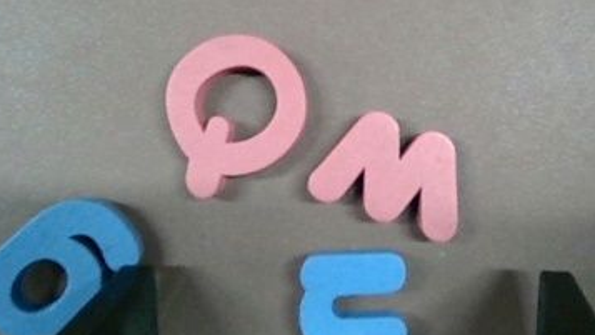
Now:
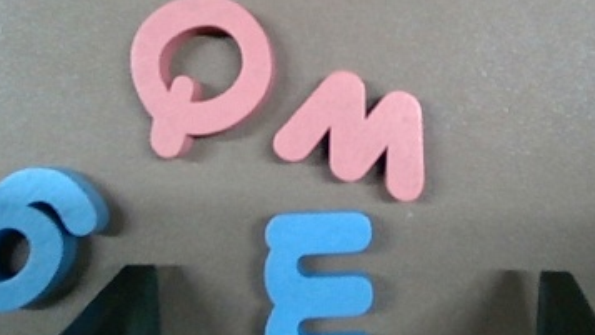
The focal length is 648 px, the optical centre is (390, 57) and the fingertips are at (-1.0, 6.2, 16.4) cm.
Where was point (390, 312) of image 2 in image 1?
out of view
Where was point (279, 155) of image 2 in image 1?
[313, 196]
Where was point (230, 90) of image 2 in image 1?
[265, 131]
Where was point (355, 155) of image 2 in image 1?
[390, 197]
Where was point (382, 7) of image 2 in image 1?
[414, 45]
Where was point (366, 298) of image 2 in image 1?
out of view
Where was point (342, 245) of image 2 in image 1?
[377, 287]
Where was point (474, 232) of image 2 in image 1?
[502, 263]
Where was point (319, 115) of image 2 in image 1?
[353, 156]
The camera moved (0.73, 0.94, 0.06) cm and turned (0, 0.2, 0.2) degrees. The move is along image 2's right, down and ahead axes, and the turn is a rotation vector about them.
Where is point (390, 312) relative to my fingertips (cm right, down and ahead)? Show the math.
Same point in image 1: out of view, so can't triangulate
Estimated depth ≈ 15.0 cm
Right of the camera = (x - centre x) × depth / focal length = (390 - 390) × 15.0 / 648 = 0.0 cm
Down from the camera = (y - centre y) × depth / focal length = (312 - 57) × 15.0 / 648 = 5.9 cm
Offset = (right, down, depth) - fingertips = (0.0, 5.9, 15.0) - (-1.0, 6.2, 16.4) = (1.0, -0.3, -1.4) cm
Between the fingers? yes
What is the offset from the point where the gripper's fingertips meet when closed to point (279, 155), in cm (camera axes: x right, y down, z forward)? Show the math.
Same point in image 1: (313, 196)
Lens distortion: small
With the camera's turn undone = (313, 196) rotated by (0, -0.2, -0.2) degrees = (311, 196)
Shift in y = 196 - 155 = 41 px
Pixels from centre = 196 - 57 = 139 px
Depth = (focal length × move down - pixels from centre × move ahead) / shift = (648 × 0.94 - 139 × 0.06) / 41 = (609.12 - 8.34) / 41 = 600.78 / 41 = 14.7 cm
Right of the camera = (x - centre x) × depth / focal length = (279 - 390) × 14.7 / 648 = -2.5 cm
Down from the camera = (y - centre y) × depth / focal length = (155 - 57) × 14.7 / 648 = 2.2 cm
Offset = (right, down, depth) - fingertips = (-2.5, 2.2, 14.7) - (-1.0, 6.2, 16.4) = (-1.5, -4.0, -1.7) cm
Between the fingers? no
